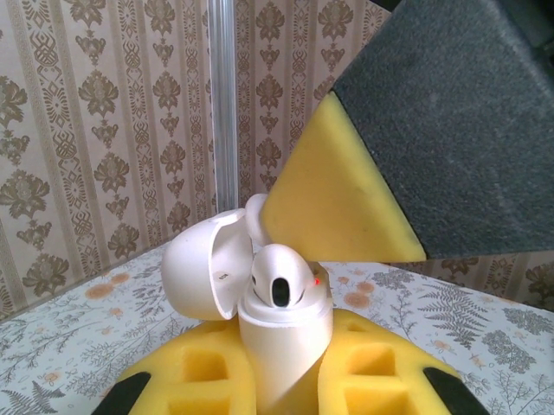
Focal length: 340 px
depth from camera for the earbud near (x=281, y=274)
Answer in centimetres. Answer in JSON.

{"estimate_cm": 6.7}

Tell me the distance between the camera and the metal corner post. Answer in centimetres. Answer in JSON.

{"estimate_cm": 80.9}

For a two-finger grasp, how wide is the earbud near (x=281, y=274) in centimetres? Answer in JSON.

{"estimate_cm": 1.2}

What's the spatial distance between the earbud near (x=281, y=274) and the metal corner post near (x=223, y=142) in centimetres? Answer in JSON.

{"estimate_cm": 77.4}

